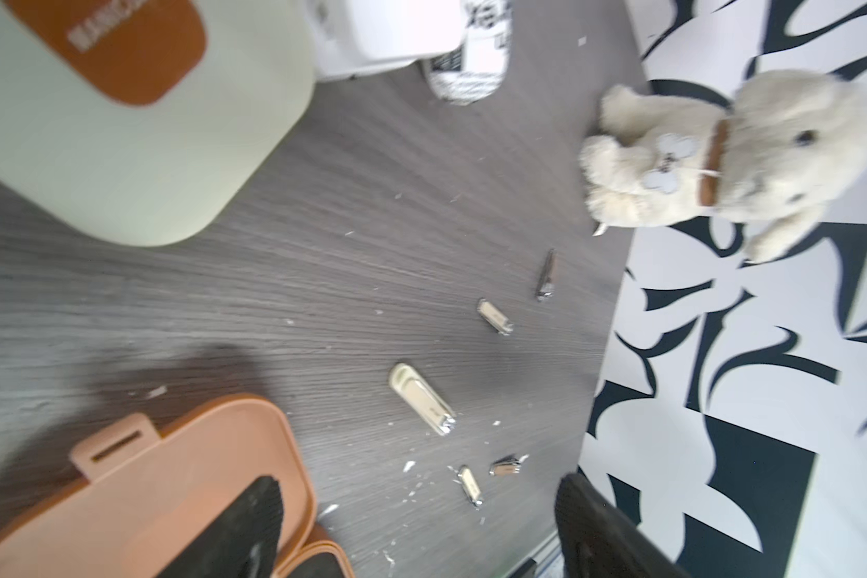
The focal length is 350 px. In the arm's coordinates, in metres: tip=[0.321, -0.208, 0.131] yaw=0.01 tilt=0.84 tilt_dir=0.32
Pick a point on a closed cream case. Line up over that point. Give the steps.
Closed cream case: at (121, 161)
Spot straight below the gripper: (243, 371)
Error right in the image ~ -0.037 m
Error up in the image ~ 0.085 m
Image right, in the arm's axes = (cos(yaw), sin(yaw)) = (cos(0.01), sin(0.01)) = (1.000, 0.010)
Image up, in the arm's axes = (-sin(yaw), cos(yaw)) = (-0.010, 1.000)
Move = error right * image right + error up * image up = -0.037 * (1.000, 0.010) + 0.085 * (-0.010, 1.000) = (-0.038, 0.085) m
Goal = tip + move = (0.321, -0.208) + (-0.038, 0.085) = (0.283, -0.123) m
Distance to move = sqrt((-0.038)**2 + 0.085**2) = 0.093 m
Already lined up (within 0.02 m)? 0.093 >= 0.02, so no
